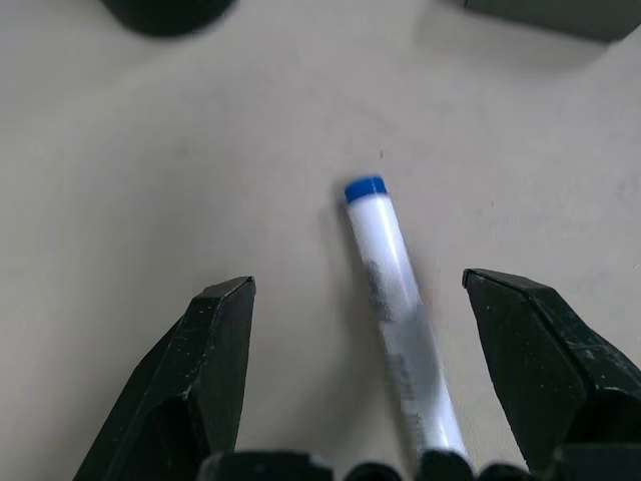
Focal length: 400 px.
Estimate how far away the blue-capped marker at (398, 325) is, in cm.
11.2
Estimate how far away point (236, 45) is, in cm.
14.8
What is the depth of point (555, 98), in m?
0.138
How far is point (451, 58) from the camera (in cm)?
14.3
